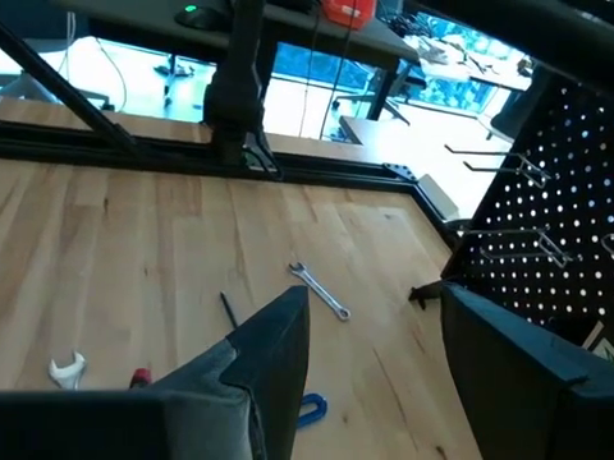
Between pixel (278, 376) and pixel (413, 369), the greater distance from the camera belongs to pixel (413, 369).
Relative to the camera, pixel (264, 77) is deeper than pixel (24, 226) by 47.1 centimetres.
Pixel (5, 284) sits 43.8 centimetres from the camera.
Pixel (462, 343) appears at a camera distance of 8.7 centimetres.
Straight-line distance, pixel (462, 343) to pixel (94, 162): 65.1 centimetres.
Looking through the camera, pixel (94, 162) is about 62.7 centimetres away.
